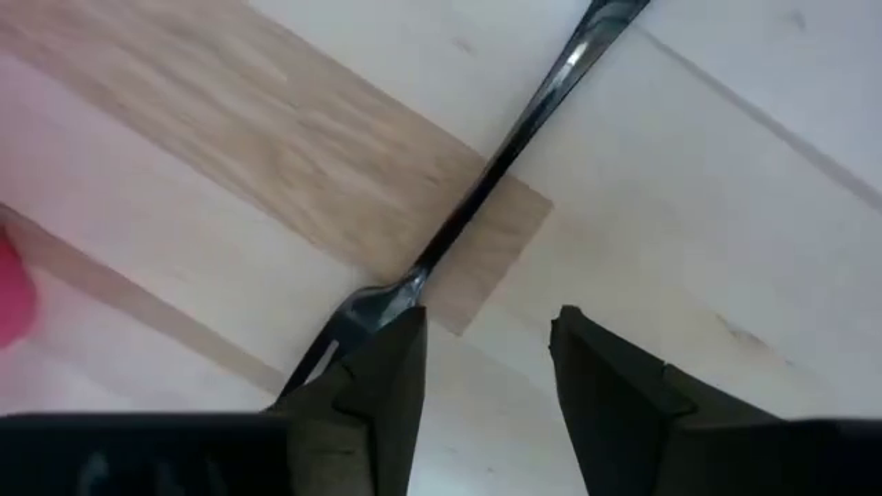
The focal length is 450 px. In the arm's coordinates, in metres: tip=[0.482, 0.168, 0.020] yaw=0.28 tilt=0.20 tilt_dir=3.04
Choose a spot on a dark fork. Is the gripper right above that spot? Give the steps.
Dark fork: at (372, 307)
Spot straight below the gripper: (492, 305)
Offset right in the picture ≈ -0.033 m
Offset up in the picture ≈ -0.003 m
Picture right, in the arm's axes = (cos(yaw), sin(yaw)) = (cos(0.28), sin(0.28)) = (0.961, 0.276)
Picture up, in the arm's axes = (-sin(yaw), cos(yaw)) = (-0.276, 0.961)
Move = offset right × picture right + offset up × picture up = -0.033 × (0.961, 0.276) + (-0.003) × (-0.276, 0.961) = (-0.031, -0.012) m
New position = tip + move = (0.482, 0.168) + (-0.031, -0.012) = (0.451, 0.156) m
Length of the move = √((-0.031)² + (-0.012)²) = 0.033 m
Lined up (within 0.02 m)? 0.033 ≥ 0.02, so no
